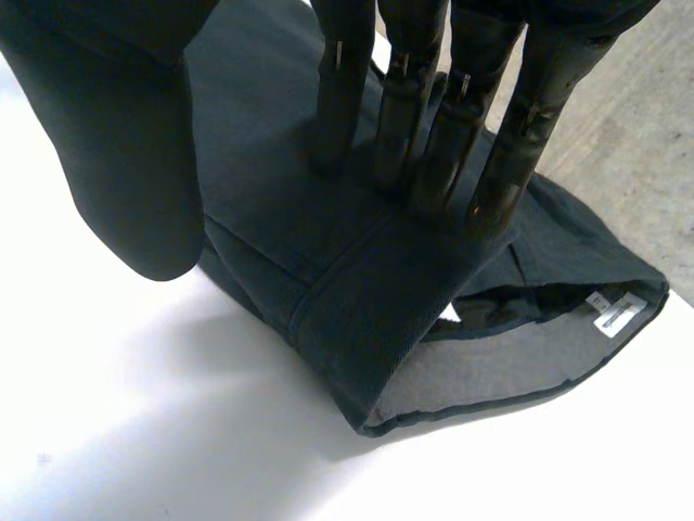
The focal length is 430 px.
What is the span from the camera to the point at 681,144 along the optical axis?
1.897 ft

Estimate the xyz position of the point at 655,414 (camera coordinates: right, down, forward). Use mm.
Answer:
(203, 102, 276)

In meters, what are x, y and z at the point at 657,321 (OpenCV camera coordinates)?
(0.323, 0.067, 0.434)

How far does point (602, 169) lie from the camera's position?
648 mm

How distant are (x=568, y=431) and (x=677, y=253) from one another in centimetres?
51.4

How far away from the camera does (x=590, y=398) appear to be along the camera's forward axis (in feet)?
0.821

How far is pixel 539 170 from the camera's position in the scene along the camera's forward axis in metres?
0.712

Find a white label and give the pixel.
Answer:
(613, 314)

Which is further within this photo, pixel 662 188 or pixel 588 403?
pixel 662 188

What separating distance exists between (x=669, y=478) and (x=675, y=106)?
0.546m

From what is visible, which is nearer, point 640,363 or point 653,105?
point 640,363

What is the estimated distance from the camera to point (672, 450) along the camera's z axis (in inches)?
10.15

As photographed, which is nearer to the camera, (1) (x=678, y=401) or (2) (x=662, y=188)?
(1) (x=678, y=401)

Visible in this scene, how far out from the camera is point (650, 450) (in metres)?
0.246

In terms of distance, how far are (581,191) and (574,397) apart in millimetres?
524

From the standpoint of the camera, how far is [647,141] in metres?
0.604

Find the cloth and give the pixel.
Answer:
(357,305)

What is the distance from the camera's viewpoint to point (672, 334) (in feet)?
1.390

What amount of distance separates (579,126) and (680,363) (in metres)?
0.427
